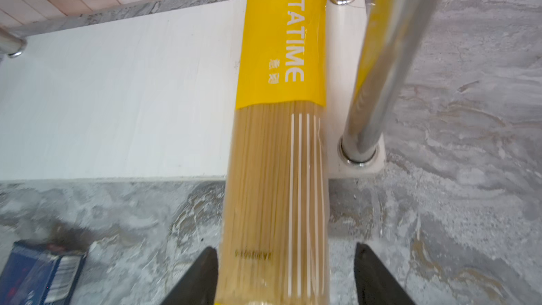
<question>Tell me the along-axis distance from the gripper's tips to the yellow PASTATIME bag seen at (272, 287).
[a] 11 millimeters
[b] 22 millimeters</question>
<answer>b</answer>
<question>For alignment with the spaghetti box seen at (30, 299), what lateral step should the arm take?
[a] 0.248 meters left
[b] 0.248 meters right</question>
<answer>a</answer>
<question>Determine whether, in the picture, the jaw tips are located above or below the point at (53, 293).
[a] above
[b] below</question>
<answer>a</answer>
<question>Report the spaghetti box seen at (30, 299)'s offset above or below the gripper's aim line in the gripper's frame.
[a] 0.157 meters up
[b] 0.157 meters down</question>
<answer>b</answer>
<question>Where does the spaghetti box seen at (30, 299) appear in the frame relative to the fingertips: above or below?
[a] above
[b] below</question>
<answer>b</answer>
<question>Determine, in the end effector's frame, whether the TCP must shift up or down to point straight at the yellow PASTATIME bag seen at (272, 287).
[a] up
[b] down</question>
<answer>b</answer>
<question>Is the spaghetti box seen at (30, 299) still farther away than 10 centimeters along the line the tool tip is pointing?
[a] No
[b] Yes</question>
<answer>a</answer>
